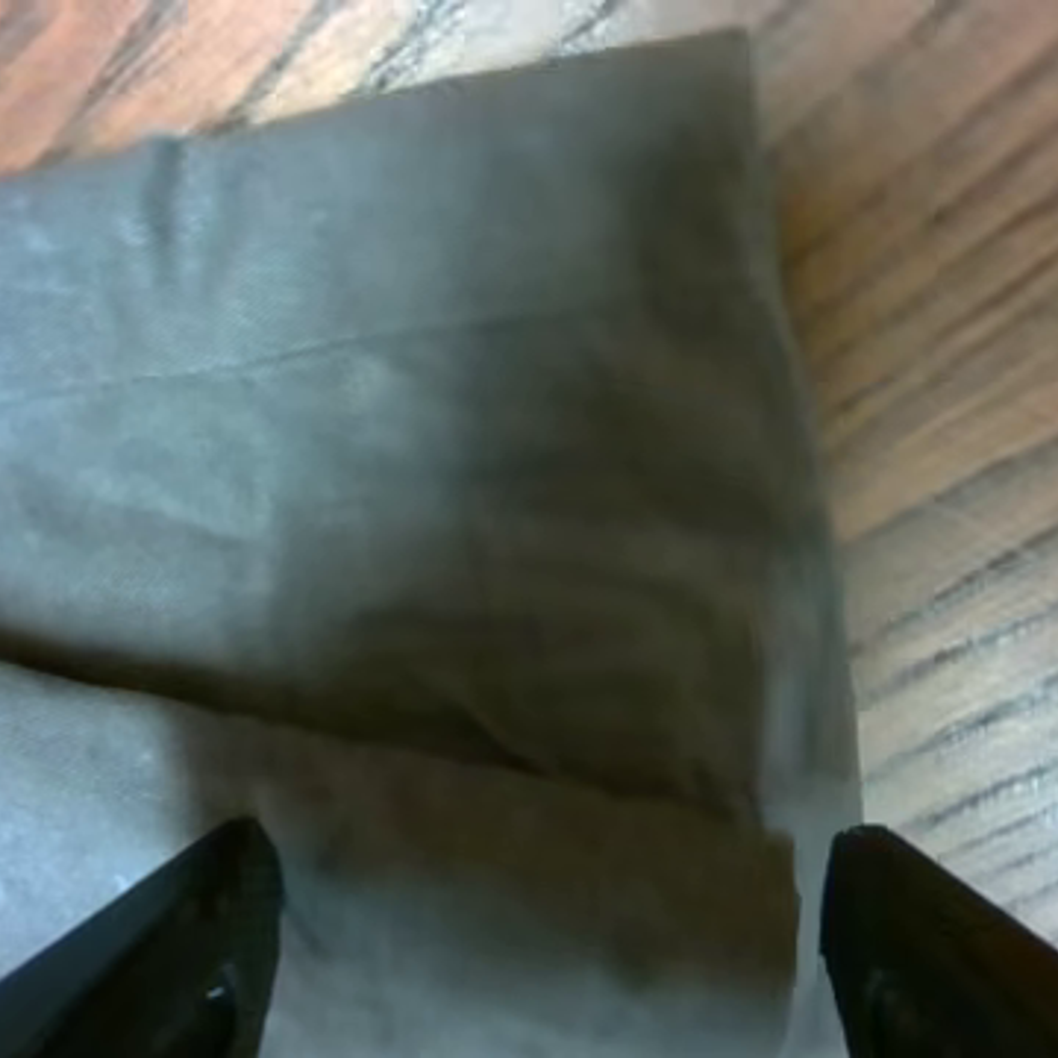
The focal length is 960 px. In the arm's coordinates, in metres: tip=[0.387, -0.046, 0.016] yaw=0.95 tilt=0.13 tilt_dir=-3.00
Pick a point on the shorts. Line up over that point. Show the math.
Shorts: at (354, 530)
Spot straight below the gripper: (561, 786)
Error right in the image ~ -0.024 m
Error up in the image ~ 0.028 m
Image right, in the arm's axes = (cos(yaw), sin(yaw)) = (cos(0.95), sin(0.95)) = (0.582, 0.813)
Image up, in the arm's axes = (-sin(yaw), cos(yaw)) = (-0.813, 0.582)
Move = error right * image right + error up * image up = -0.024 * (0.582, 0.813) + 0.028 * (-0.813, 0.582) = (-0.037, -0.003) m
Goal = tip + move = (0.387, -0.046) + (-0.037, -0.003) = (0.350, -0.049) m
Distance to move = sqrt((-0.037)**2 + (-0.003)**2) = 0.037 m
Lined up before moving (within 0.02 m)? 0.037 >= 0.02, so no
